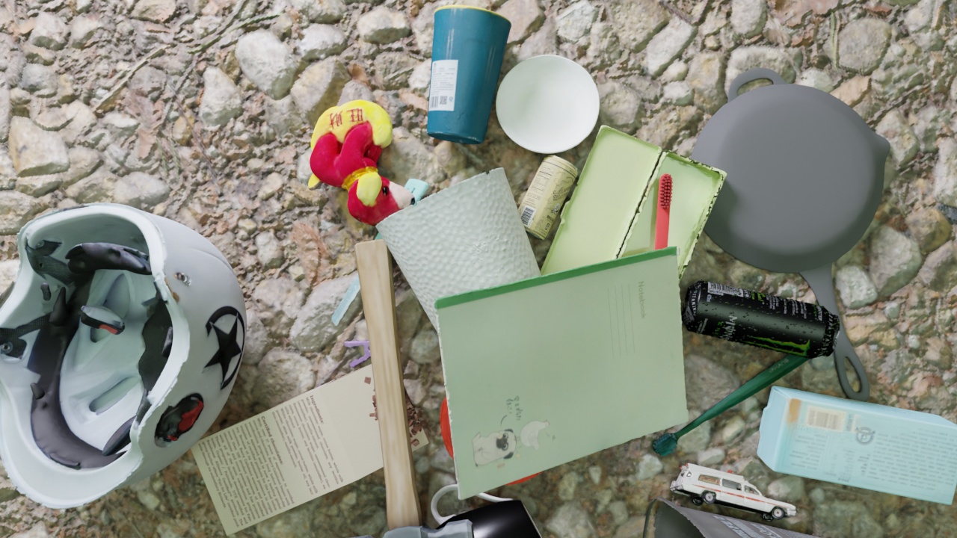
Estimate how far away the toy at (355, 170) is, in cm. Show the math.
Edge pixels: (364, 99), (365, 223)
Real size ≈ 12.6 cm
Size in pixels = √((365 - 364)² + (223 - 99)²) = 124 px
Focal length ≈ 690 px
Depth = focal length · real size / size in pixels = 690 · 12.6 / 124 = 70.1 cm
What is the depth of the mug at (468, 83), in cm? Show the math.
Edge pixels: (475, 7), (453, 142)
Real size ≈ 13.7 cm
Size in pixels = √((475 - 453)² + (142 - 7)²) = 137 px
Depth = focal length · real size / size in pixels = 690 · 13.7 / 137 = 69.0 cm
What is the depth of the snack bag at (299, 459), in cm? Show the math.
Edge pixels: (207, 489), (377, 416)
Real size ≈ 18.5 cm
Size in pixels = √((377 - 207)² + (489 - 416)²) = 185 px
Depth = focal length · real size / size in pixels = 690 · 18.5 / 185 = 69.0 cm
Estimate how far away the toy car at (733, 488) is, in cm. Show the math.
Edge pixels: (672, 481), (796, 512)
Real size ≈ 12.8 cm
Size in pixels = √((796 - 672)² + (512 - 481)²) = 128 px
Depth = focal length · real size / size in pixels = 690 · 12.8 / 128 = 69.0 cm
